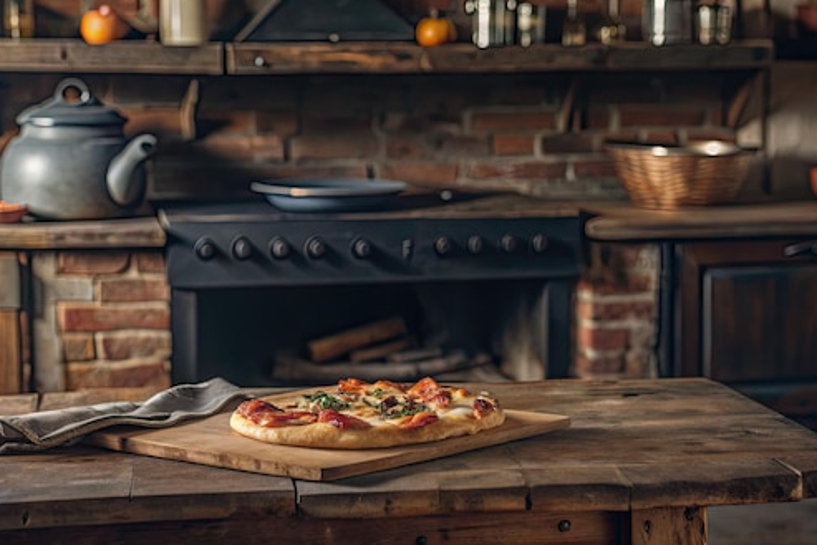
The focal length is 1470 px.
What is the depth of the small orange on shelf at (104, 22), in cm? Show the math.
Opposite edges: (79, 26), (128, 26)
True size ≈ 13.9 cm
Apparent size = 128 − 79 = 49 px
Depth = focal length × true size / apparent size = 1470 × 13.9 / 49 = 417.0 cm
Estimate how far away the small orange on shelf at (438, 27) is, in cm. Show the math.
Opposite edges: (414, 31), (456, 31)
True size ≈ 12.3 cm
Apparent size = 456 − 414 = 42 px
Depth = focal length × true size / apparent size = 1470 × 12.3 / 42 = 430.5 cm
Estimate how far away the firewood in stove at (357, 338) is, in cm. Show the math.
Opposite edges: (308, 354), (405, 325)
True size ≈ 30.8 cm
Apparent size = √((405 − 308)² + (354 − 325)²) = 101 px
Depth = focal length × true size / apparent size = 1470 × 30.8 / 101 = 448.3 cm
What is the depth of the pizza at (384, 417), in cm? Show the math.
Opposite edges: (230, 417), (503, 410)
True size ≈ 39.3 cm
Apparent size = √((503 − 230)² + (417 − 410)²) = 273 px
Depth = focal length × true size / apparent size = 1470 × 39.3 / 273 = 211.6 cm
